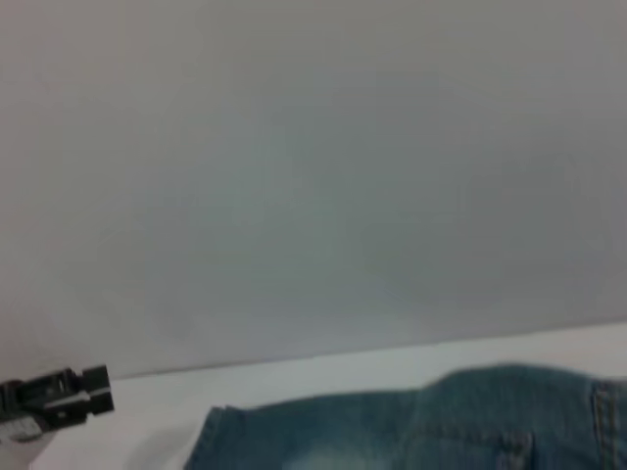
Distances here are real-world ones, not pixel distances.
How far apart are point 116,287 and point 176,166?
0.243 m

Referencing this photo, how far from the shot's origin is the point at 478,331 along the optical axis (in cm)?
45.7

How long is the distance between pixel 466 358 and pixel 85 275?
0.446 metres

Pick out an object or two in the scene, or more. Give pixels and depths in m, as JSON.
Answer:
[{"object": "shorts", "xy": [393, 432], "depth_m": 0.428}]

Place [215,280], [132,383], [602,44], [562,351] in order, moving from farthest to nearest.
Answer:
[132,383]
[215,280]
[562,351]
[602,44]

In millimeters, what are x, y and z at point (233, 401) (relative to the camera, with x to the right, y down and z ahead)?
(-90, 173, 621)

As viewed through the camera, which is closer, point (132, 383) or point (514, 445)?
point (514, 445)

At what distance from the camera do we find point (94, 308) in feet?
2.380

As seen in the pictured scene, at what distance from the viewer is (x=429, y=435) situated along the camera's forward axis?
369 millimetres

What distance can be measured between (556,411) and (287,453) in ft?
0.798

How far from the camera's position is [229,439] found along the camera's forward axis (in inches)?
22.07

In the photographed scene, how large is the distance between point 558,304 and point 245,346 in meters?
0.332

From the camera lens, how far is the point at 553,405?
320mm

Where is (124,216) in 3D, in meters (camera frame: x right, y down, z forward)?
(-0.187, -0.019, 0.571)

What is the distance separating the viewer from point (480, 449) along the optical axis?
337 millimetres

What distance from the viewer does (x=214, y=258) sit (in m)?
0.547

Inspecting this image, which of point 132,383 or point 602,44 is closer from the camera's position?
point 602,44

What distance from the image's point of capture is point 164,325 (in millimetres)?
676
